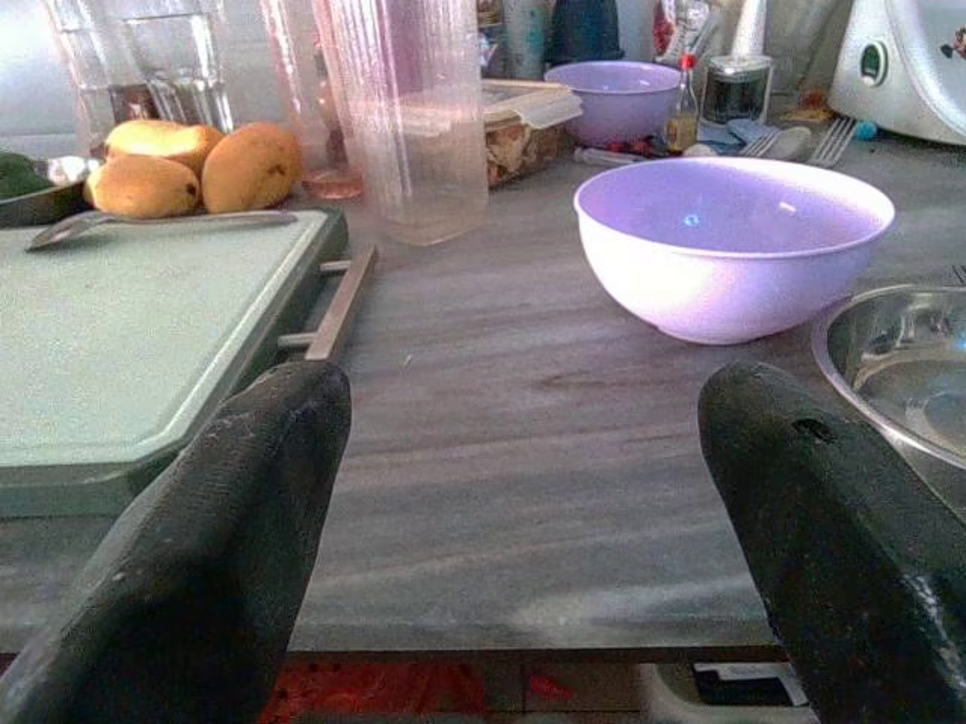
Prompt: Confirm or deny: the purple bowl at 731,240 is wider than 5.1 cm.
Response: Yep

